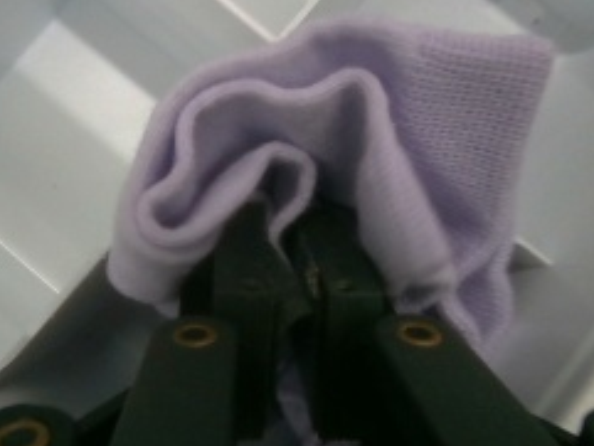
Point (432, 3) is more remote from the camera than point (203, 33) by 2 inches.
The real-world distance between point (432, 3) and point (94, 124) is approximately 4 inches.
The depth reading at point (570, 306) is 3 inches.
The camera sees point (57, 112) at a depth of 5 inches.
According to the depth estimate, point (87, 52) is 5 inches from the camera.
